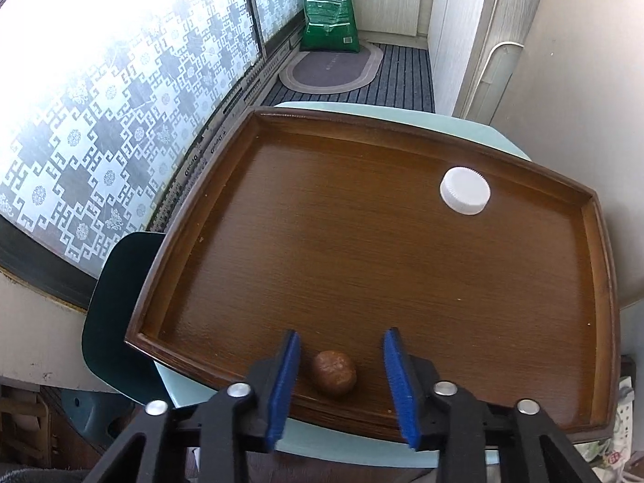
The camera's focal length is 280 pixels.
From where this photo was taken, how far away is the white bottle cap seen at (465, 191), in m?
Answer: 0.152
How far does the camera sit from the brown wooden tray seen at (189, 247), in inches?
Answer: 5.8
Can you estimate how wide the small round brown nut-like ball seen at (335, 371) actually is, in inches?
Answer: 0.8
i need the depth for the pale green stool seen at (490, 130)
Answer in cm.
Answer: 20.5
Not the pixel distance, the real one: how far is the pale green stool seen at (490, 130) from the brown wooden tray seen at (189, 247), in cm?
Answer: 25.0
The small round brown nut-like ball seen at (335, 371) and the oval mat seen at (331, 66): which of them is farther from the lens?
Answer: oval mat
